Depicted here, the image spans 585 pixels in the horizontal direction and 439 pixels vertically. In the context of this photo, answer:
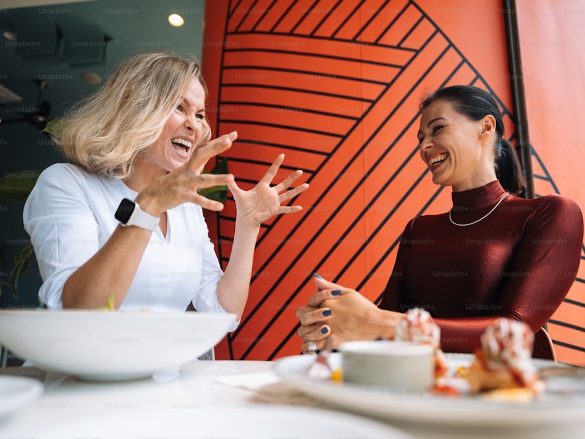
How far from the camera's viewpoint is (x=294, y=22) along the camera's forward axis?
286cm

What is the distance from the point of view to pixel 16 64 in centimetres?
454

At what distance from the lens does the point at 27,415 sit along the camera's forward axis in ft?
1.35

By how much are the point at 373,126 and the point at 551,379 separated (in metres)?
2.36

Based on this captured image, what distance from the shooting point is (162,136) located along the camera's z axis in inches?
62.6

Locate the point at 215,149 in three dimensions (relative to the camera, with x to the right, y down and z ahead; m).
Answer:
(-0.17, -0.16, 0.93)

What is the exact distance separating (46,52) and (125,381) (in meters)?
4.92

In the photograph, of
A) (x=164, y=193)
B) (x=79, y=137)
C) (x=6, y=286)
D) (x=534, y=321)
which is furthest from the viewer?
(x=6, y=286)

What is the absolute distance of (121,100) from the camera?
156 centimetres

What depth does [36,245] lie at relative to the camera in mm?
1200

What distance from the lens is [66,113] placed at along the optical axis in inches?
69.4

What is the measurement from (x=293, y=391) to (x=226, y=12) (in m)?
2.98

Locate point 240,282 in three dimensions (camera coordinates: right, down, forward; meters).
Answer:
(-0.19, 0.23, 1.53)

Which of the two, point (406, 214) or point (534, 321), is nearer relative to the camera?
point (534, 321)

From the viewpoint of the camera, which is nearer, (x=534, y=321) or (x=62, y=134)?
(x=534, y=321)

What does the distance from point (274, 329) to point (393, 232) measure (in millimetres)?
960

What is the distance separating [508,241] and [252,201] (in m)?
0.91

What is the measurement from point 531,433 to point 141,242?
0.91 metres

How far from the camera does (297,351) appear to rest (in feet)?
8.31

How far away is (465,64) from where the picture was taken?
2.71 m

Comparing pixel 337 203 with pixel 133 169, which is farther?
pixel 337 203

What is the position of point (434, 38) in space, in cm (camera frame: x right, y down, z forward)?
(94, -120, 274)

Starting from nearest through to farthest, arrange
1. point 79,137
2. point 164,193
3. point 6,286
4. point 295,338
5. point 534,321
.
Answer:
1. point 164,193
2. point 534,321
3. point 79,137
4. point 295,338
5. point 6,286
